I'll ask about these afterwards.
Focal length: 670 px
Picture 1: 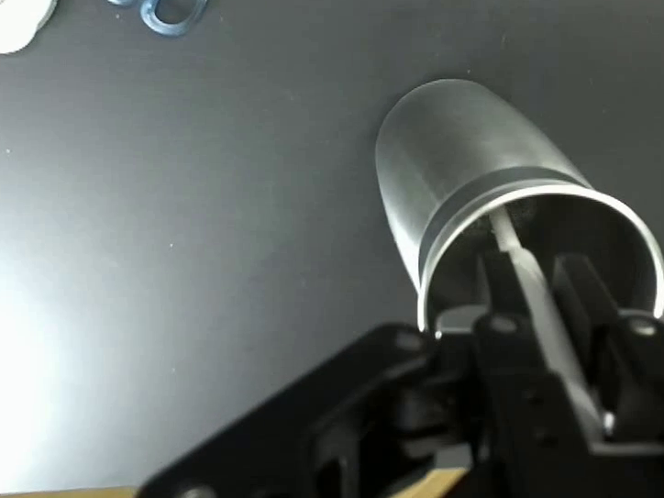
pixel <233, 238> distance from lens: 0.460 m
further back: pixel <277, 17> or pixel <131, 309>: pixel <131, 309>
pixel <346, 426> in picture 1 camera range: 0.101 m
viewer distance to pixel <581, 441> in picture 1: 0.087 m
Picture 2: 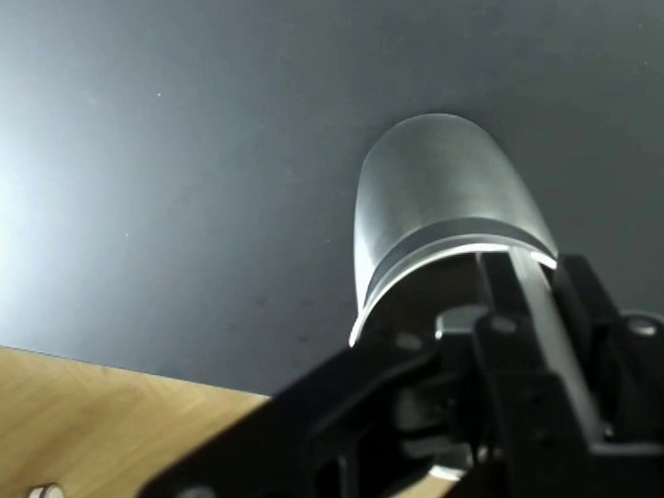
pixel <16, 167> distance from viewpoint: 0.449 m
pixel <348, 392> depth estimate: 0.106 m
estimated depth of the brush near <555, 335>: 0.145 m
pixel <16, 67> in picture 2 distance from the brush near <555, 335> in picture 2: 0.389 m
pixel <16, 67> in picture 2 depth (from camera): 0.426 m
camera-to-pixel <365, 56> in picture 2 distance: 0.404 m
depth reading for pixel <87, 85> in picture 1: 0.426 m
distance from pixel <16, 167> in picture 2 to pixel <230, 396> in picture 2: 0.982 m
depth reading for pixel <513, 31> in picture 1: 0.404 m
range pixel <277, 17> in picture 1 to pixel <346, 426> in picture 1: 0.349 m
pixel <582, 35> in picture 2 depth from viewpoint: 0.387 m
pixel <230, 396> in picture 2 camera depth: 1.369 m
